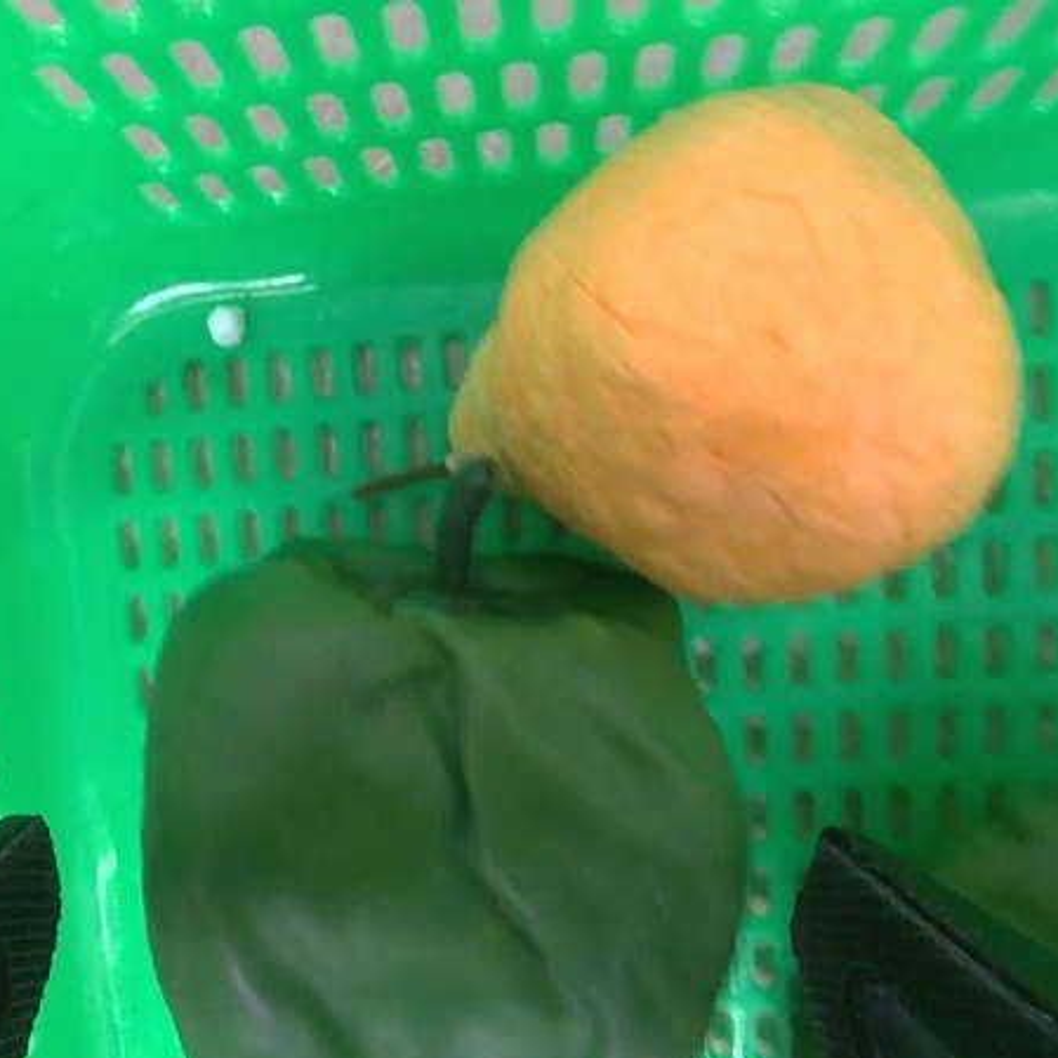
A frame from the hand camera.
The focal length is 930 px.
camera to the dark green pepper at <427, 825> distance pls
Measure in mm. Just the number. 88
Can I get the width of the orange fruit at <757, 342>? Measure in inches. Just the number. 1.9
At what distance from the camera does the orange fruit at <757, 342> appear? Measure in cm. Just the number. 7.7
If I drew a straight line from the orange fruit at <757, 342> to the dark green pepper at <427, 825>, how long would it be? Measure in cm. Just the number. 5.2
